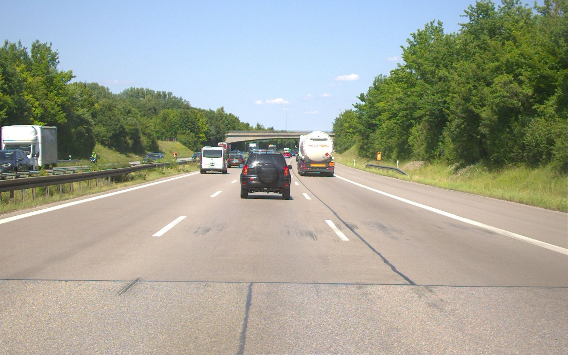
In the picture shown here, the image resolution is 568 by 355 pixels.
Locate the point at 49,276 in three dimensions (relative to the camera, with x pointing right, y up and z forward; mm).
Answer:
(-2748, -1208, 11975)

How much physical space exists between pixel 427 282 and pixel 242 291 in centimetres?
245

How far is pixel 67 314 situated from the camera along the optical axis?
9318 millimetres

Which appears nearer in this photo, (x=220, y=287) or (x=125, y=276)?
(x=220, y=287)

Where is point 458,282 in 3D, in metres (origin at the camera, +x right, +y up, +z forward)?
(2.16, -1.33, 12.45)

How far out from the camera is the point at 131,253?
15.0 meters

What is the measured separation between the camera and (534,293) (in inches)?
448

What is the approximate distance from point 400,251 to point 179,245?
3569 mm

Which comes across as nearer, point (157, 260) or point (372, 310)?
point (372, 310)

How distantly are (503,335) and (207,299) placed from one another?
3159 mm

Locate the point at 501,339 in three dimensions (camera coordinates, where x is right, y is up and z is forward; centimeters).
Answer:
(182, -136, 840)

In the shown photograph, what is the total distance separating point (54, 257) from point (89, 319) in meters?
5.47

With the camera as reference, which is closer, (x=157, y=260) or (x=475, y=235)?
(x=157, y=260)

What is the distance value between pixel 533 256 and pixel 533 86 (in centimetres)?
3989

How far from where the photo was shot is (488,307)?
401 inches

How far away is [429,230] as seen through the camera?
20.9 metres

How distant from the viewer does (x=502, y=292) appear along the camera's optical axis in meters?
11.4

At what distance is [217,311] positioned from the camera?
956cm

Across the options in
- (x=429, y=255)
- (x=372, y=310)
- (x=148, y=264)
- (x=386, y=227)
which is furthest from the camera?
(x=386, y=227)

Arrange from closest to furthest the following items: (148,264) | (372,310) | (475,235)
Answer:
(372,310)
(148,264)
(475,235)

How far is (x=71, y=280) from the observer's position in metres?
11.7

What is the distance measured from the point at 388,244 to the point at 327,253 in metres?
2.48

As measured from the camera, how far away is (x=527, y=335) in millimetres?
8599
